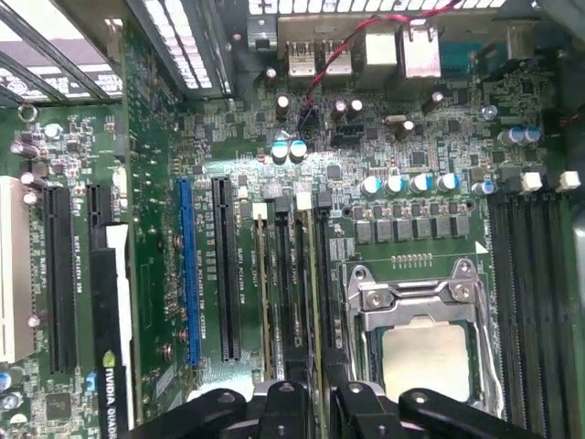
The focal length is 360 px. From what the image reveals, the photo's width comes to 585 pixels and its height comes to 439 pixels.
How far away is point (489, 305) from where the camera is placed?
190 millimetres

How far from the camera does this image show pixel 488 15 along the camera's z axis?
0.163 m

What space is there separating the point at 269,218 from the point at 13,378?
0.479 feet

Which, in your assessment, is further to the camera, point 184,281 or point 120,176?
point 184,281

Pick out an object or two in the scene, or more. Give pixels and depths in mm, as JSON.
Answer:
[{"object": "CPU socket", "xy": [425, 351], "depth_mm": 180}, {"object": "motherboard", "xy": [184, 137], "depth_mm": 186}]

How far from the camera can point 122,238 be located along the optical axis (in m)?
0.117

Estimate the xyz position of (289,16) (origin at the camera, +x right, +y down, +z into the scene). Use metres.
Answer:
(-0.001, -0.090, 0.155)

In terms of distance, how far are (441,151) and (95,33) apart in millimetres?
165

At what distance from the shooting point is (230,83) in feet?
0.586

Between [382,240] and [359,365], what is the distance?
6.4cm

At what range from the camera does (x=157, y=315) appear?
0.424 feet

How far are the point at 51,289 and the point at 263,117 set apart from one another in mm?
134

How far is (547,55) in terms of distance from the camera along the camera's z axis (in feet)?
0.653

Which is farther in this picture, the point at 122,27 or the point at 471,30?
the point at 471,30

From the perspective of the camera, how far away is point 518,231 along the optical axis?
0.189m

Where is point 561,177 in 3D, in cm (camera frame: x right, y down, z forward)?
(13.6, -2.4, 17.9)

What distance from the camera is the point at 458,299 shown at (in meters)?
0.183

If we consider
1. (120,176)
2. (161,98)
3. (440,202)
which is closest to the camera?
(120,176)
